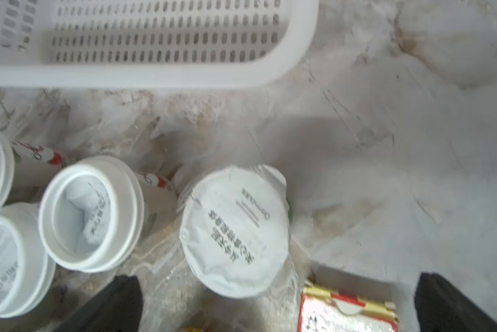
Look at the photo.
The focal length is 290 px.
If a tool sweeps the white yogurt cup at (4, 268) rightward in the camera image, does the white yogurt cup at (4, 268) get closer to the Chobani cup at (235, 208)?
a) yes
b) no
a
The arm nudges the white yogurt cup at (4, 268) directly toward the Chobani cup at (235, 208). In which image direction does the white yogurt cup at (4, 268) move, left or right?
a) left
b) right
b
